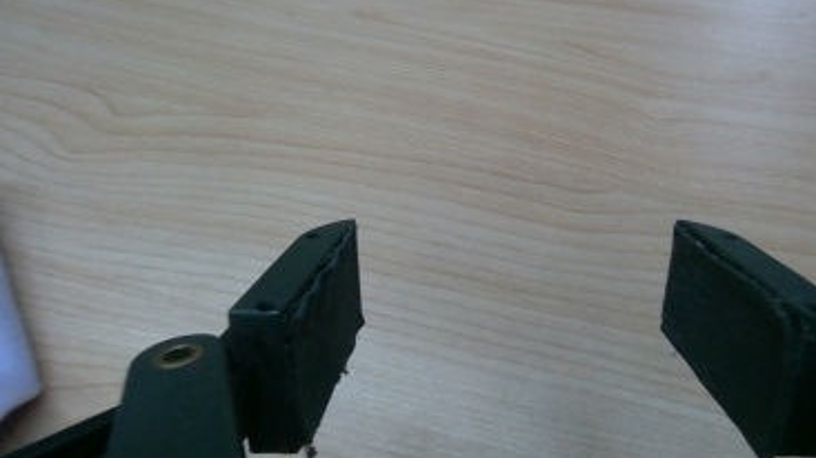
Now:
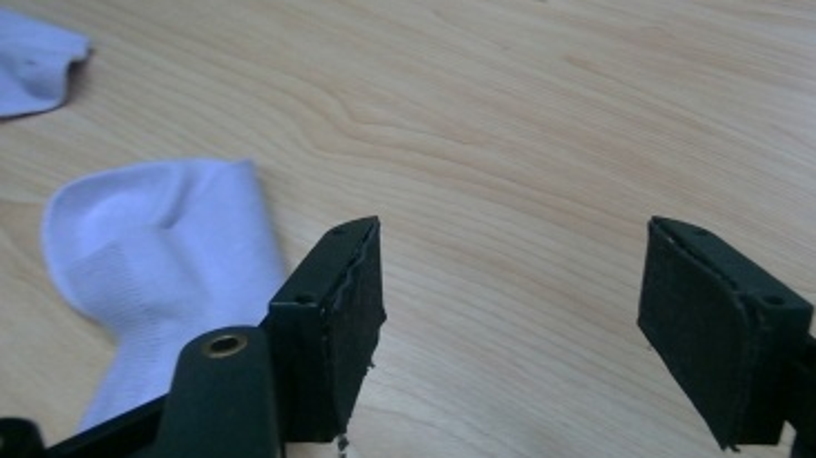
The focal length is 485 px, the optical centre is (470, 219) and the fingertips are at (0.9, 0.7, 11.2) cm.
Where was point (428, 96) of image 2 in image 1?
[203, 76]
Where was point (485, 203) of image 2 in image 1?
[259, 172]
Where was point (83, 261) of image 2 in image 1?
out of view
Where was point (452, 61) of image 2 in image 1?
[232, 36]
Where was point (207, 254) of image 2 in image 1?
out of view
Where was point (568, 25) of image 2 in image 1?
out of view
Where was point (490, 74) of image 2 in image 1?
[273, 42]
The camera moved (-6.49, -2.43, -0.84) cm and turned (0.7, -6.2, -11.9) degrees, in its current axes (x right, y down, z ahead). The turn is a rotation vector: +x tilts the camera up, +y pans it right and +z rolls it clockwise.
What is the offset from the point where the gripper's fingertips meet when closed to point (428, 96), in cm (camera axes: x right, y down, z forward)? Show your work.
Same point in image 1: (203, 76)
Lens distortion: small
Corrected for the turn = (203, 76) rotated by (-0.7, 6.2, 11.9) degrees = (300, 45)
Shift in x = 300 − 428 = -128 px
Pixels from centre = 300 − 470 = -170 px
Depth = (focal length × move right − pixels from centre × move ahead) ÷ shift = (485 × (-6.49) − (-170) × (-0.84)) ÷ (-128) = (-3147.65 − 142.8) ÷ (-128) = -3290.45 ÷ (-128) = 25.7 cm
Right of the camera = (x − centre x) × depth ÷ focal length = (428 − 470) × 25.7 ÷ 485 = -2.2 cm
Down from the camera = (y − centre y) × depth ÷ focal length = (96 − 219) × 25.7 ÷ 485 = -6.5 cm
From the fingertips = (right, down, depth) − fingertips = (-2.2, -6.5, 25.7) − (0.9, 0.7, 11.2) = (-3.1, -7.2, 14.5) cm
Between the fingers? no
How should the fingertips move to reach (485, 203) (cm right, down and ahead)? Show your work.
Same point in image 1: (259, 172)
Lens distortion: small
Corrected for the turn = (259, 172) rotated by (-0.7, 6.2, 11.9) degrees = (332, 144)
Shift in x = 332 − 485 = -153 px
Pixels from centre = 332 − 470 = -138 px
Depth = (focal length × move right − pixels from centre × move ahead) ÷ shift = (485 × (-6.49) − (-138) × (-0.84)) ÷ (-153) = (-3147.65 − 115.92) ÷ (-153) = -3263.57 ÷ (-153) = 21.3 cm
Right of the camera = (x − centre x) × depth ÷ focal length = (485 − 470) × 21.3 ÷ 485 = 0.7 cm
Down from the camera = (y − centre y) × depth ÷ focal length = (203 − 219) × 21.3 ÷ 485 = -0.7 cm
From the fingertips = (right, down, depth) − fingertips = (0.7, -0.7, 21.3) − (0.9, 0.7, 11.2) = (-0.2, -1.4, 10.1) cm
Between the fingers? no
